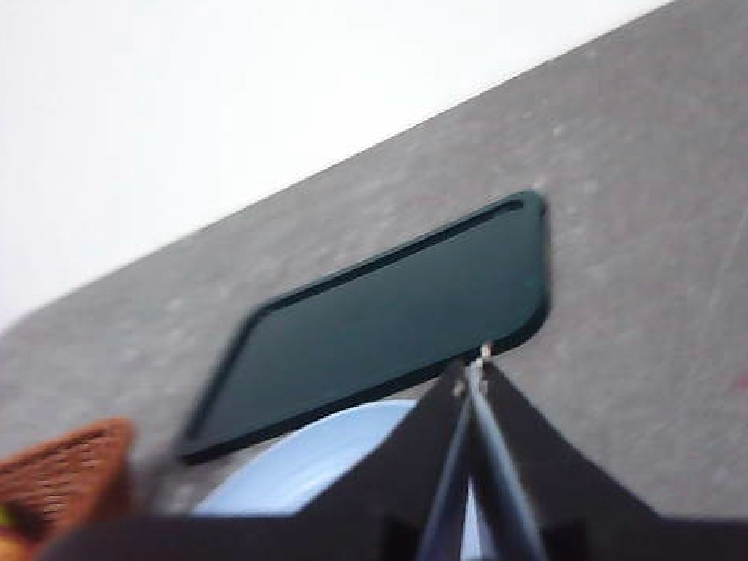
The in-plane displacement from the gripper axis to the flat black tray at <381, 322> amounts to 6.0 centimetres to the left and 14.5 centimetres down.
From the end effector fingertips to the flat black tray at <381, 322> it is 34.8 centimetres.
